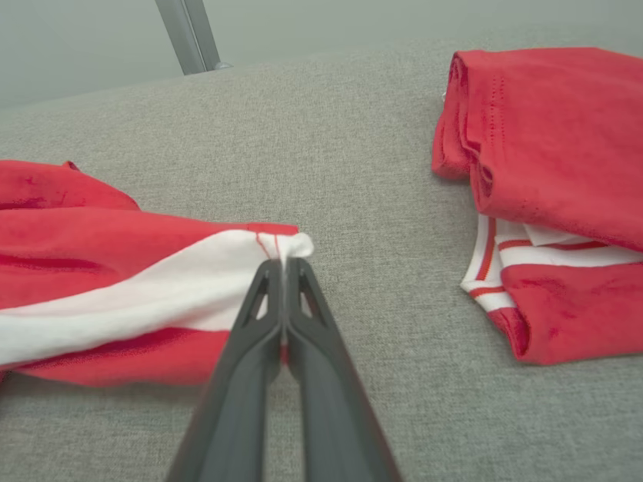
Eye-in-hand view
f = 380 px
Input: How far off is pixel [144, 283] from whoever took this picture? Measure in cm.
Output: 11.7 cm.
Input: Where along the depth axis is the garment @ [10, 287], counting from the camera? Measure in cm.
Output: 13.1 cm.
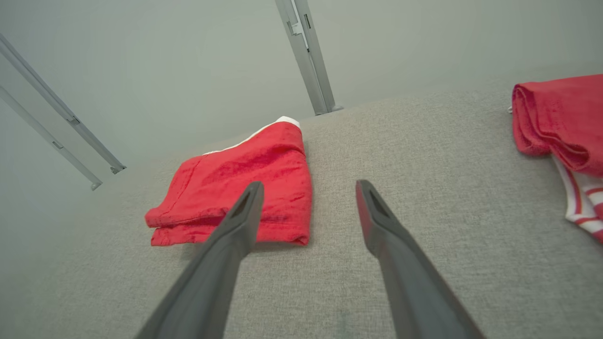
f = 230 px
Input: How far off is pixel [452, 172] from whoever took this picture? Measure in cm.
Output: 21.4 cm.
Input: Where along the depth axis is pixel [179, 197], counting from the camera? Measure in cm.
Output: 25.0 cm.
